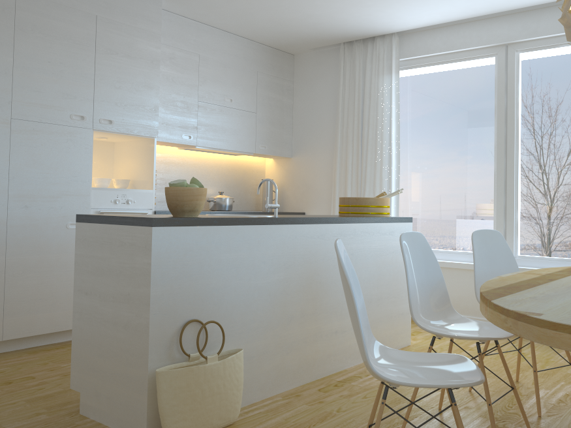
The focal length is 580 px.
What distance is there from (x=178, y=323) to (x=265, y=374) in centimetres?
69

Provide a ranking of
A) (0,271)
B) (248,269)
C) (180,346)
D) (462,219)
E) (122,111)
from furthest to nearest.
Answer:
(462,219) > (122,111) > (0,271) > (248,269) > (180,346)

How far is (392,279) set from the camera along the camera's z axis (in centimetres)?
411

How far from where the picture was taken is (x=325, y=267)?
3471mm

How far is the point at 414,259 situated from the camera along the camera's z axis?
2820mm

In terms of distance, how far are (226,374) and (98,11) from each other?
2.97 m

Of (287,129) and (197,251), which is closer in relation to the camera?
(197,251)

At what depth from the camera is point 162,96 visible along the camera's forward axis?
498 cm

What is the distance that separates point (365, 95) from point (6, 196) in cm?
340

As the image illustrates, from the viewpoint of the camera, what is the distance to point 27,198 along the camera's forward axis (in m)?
3.89

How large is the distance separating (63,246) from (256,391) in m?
1.91

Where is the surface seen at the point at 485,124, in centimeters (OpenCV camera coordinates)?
(178, -79, 511)

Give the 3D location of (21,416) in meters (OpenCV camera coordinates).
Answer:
(-1.23, 0.95, 2.76)

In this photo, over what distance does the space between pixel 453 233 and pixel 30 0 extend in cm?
392

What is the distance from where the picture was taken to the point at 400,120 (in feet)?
18.5

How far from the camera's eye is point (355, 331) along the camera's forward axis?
1.90 m

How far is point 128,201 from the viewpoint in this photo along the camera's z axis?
178 inches

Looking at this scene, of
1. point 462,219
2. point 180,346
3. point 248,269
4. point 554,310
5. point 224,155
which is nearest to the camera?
point 554,310

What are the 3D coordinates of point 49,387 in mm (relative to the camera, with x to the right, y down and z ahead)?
(-1280, 940, 3188)

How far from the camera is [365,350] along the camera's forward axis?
5.98ft

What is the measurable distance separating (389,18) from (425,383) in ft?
13.0

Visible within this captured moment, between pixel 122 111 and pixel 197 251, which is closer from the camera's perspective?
pixel 197 251

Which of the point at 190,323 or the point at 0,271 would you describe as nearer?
the point at 190,323
